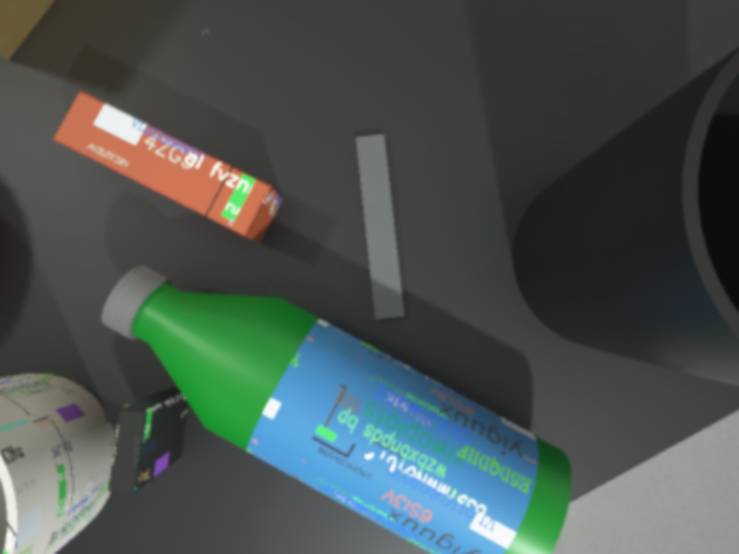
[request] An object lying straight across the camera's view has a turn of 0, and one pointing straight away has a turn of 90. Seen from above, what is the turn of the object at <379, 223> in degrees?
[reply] ~84 deg
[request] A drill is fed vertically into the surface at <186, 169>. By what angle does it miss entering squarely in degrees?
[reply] ~0 deg
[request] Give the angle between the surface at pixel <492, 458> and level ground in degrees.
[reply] ~35 deg
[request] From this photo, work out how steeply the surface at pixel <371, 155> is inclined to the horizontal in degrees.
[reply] ~0 deg
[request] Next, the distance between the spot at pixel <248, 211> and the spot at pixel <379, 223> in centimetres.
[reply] ~7 cm
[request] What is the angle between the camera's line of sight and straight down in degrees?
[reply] ~3 deg
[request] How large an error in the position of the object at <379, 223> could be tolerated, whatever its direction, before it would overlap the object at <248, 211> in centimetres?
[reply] ~4 cm
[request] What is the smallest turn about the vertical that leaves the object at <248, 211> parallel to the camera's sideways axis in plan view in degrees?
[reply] ~27 deg
